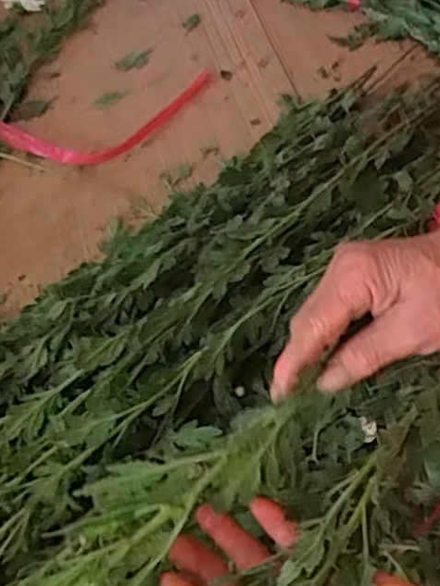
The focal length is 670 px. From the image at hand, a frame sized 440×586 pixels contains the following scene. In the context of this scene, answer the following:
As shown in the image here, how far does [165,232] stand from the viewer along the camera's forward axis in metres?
0.631

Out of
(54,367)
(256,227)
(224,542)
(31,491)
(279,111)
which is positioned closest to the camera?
(224,542)

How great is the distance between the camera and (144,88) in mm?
827

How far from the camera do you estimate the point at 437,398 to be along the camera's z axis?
42.1 cm

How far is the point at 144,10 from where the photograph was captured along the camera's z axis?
0.930 m

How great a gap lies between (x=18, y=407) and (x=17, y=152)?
34.6 cm

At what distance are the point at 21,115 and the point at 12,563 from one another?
0.540 metres

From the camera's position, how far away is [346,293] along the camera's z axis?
1.231 feet

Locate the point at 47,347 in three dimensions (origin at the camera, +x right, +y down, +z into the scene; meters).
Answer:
(-0.141, 0.044, 0.556)

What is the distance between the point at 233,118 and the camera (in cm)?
77.6

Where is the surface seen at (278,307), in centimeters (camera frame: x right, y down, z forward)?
(4.8, 1.2, 55.6)

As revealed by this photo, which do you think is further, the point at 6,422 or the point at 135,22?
the point at 135,22

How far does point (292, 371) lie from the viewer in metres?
0.382

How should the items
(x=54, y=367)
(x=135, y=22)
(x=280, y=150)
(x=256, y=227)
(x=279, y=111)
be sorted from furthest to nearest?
(x=135, y=22) → (x=279, y=111) → (x=280, y=150) → (x=256, y=227) → (x=54, y=367)

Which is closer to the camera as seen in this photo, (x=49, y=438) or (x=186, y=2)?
(x=49, y=438)

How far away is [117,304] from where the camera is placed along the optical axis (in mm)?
579

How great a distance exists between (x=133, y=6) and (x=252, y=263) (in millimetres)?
545

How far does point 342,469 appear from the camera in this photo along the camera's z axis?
514mm

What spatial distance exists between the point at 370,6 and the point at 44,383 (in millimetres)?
640

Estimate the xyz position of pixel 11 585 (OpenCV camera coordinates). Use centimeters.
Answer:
(-14.1, 19.8, 46.9)

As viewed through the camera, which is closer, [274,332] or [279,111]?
[274,332]

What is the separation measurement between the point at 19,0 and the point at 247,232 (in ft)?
1.813

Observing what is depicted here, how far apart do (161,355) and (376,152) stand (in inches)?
11.92
